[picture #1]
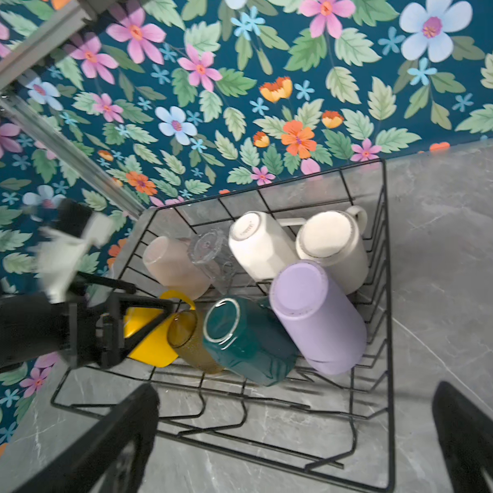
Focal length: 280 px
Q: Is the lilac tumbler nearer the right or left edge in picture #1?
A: Right
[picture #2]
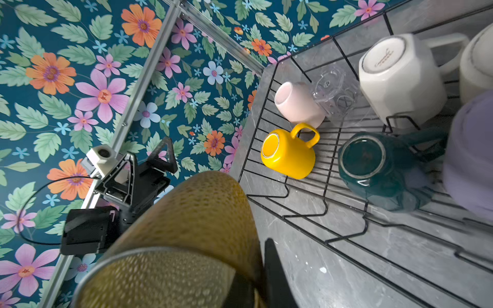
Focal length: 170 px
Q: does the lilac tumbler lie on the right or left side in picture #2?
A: Right
